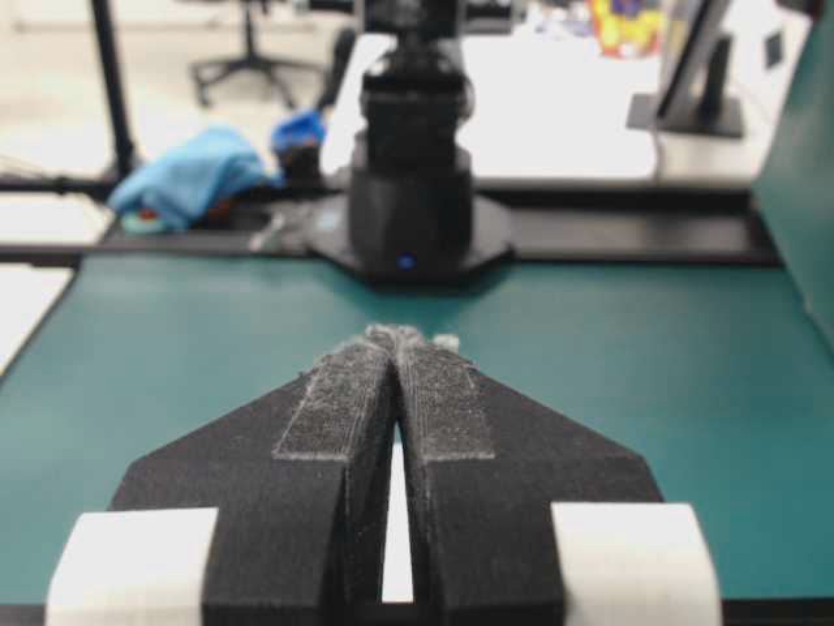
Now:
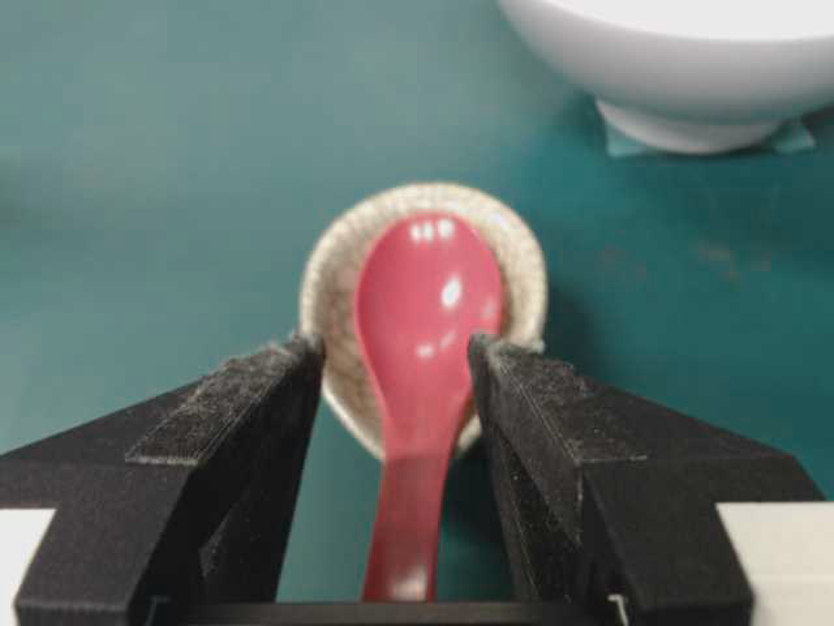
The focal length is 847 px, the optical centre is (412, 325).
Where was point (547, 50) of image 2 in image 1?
out of view
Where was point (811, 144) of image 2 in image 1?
out of view
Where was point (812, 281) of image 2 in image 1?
out of view
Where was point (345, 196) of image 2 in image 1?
out of view
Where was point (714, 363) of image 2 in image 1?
out of view
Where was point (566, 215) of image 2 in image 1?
out of view
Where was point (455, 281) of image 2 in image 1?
out of view
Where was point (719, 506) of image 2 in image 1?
on the gripper
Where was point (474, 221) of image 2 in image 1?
out of view
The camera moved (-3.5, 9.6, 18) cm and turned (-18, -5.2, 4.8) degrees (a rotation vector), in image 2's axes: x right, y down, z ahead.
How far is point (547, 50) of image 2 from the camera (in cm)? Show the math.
Same point in image 1: out of view, so can't triangulate
Estimated depth ≈ 24.8 cm
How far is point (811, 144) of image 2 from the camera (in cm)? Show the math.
Same point in image 1: out of view, so can't triangulate
Estimated depth ≈ 28.1 cm
